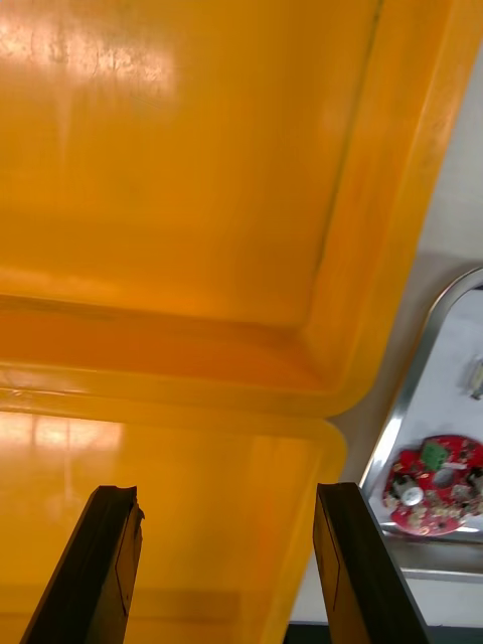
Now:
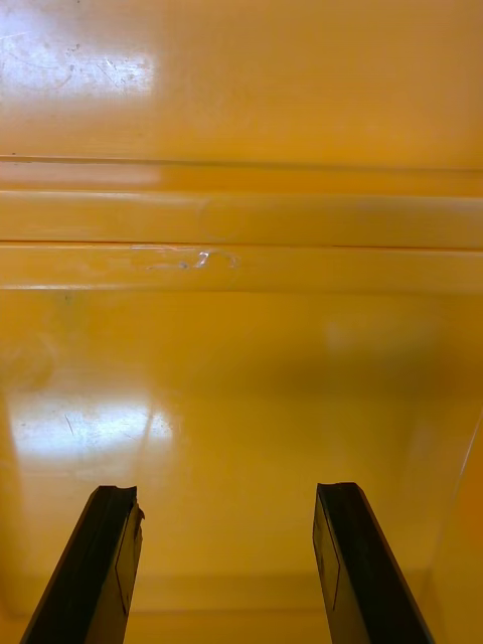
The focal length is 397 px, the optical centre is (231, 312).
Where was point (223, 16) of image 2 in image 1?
[65, 217]
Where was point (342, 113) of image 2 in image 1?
[148, 281]
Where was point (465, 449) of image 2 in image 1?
[256, 504]
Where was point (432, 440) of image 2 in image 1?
[230, 496]
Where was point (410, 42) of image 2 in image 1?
[191, 244]
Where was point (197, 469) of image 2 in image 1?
[51, 504]
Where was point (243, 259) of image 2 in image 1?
[34, 399]
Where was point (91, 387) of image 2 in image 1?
out of view
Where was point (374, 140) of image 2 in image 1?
[171, 299]
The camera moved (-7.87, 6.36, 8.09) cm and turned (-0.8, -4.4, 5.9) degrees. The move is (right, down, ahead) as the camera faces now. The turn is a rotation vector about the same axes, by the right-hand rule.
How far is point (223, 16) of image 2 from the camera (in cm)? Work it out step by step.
Match in image 1: (65, 217)
Lens distortion: small
Corrected for the turn = (65, 217) rotated by (0.8, 4.4, -5.9) degrees = (90, 230)
Parallax in y = 230 - 16 = 214 px
Pixels from centre = 230 - 312 = -82 px
Depth = (focal length × move down - pixels from centre × move ahead) / parallax = (397 × 6.36 - (-82) × 8.09) / 214 = (2524.92 - (-663.38)) / 214 = 3188.3 / 214 = 14.9 cm
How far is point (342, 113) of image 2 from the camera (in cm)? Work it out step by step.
Match in image 1: (148, 281)
Lens distortion: small
Corrected for the turn = (148, 281) rotated by (0.8, 4.4, -5.9) degrees = (176, 283)
Parallax in y = 283 - 113 = 170 px
Pixels from centre = 283 - 312 = -29 px
Depth = (focal length × move down - pixels from centre × move ahead) / parallax = (397 × 6.36 - (-29) × 8.09) / 170 = (2524.92 - (-234.61)) / 170 = 2759.53 / 170 = 16.2 cm
